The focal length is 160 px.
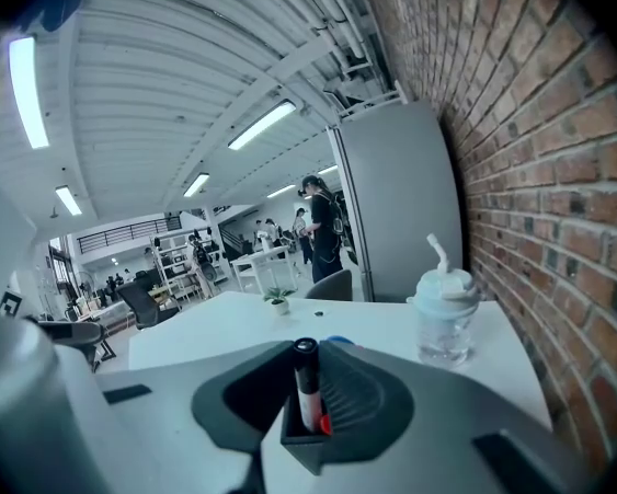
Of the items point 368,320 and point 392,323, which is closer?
point 392,323

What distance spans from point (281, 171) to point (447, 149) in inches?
185.19

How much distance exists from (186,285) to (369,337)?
472.3 centimetres

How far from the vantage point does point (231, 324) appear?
530 mm

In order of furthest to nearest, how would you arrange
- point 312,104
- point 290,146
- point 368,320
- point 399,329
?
point 290,146 → point 312,104 → point 368,320 → point 399,329

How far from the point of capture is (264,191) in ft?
15.499

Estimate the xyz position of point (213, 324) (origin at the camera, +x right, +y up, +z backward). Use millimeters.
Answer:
(-370, -298, -548)

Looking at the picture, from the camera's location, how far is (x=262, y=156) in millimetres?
3748

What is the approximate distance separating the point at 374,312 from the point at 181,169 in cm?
419.5

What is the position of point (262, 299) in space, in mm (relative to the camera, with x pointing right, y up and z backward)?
(-208, -236, -707)

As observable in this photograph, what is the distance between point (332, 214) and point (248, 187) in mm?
4077

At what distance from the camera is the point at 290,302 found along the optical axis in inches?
23.70

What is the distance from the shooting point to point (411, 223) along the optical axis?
735 millimetres

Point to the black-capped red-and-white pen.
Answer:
(307, 389)

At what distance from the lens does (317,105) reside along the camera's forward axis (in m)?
2.363

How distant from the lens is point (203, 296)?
3731 millimetres

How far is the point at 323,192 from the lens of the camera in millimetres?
1814

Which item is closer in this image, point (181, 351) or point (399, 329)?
point (399, 329)
